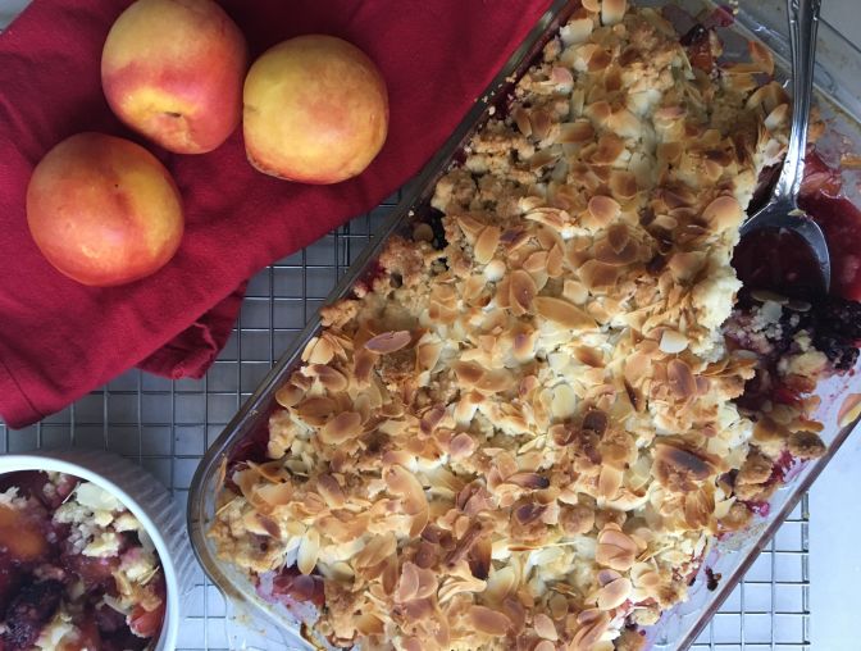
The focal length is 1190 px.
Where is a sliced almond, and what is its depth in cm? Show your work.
Pixel: (564, 313)
Endpoints: (534, 301), (596, 327)
Apparent span = sqrt((596 - 534)**2 + (327 - 301)**2) = 67 px
Real span ~ 2.5 cm
Depth = focal length * real span / apparent span = 1190 * 2.5 / 67 = 44.4 cm
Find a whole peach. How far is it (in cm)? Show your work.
Pixel: (104, 210)
Endpoints: (37, 164), (172, 256)
Apparent span = sqrt((172 - 37)**2 + (256 - 164)**2) = 163 px
Real span ~ 6.2 cm
Depth = focal length * real span / apparent span = 1190 * 6.2 / 163 = 45.3 cm
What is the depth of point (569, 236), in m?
0.44
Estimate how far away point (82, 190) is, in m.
0.45
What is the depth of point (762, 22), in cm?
45.4
